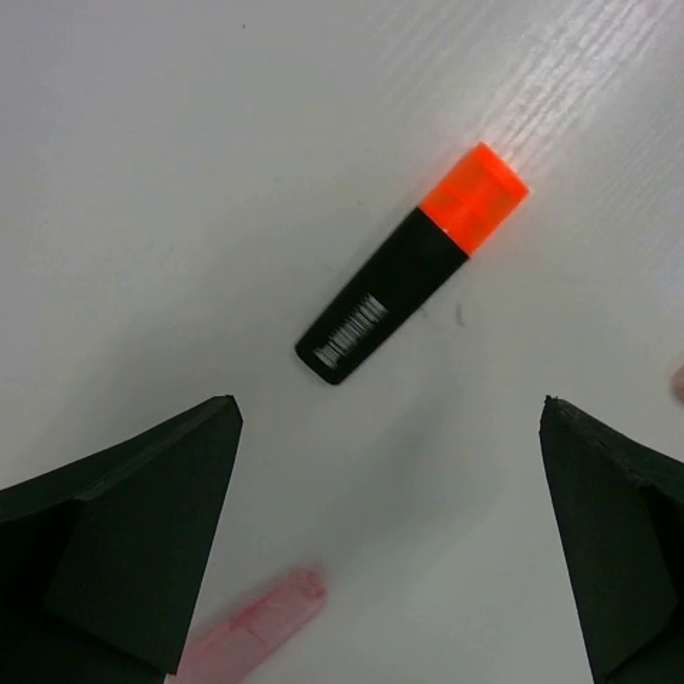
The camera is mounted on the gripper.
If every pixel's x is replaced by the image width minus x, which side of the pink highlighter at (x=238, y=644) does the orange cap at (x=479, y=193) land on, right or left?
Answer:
Left.
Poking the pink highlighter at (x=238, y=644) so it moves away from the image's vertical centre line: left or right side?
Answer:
Right.
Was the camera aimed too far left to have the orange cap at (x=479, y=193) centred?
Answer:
Yes.
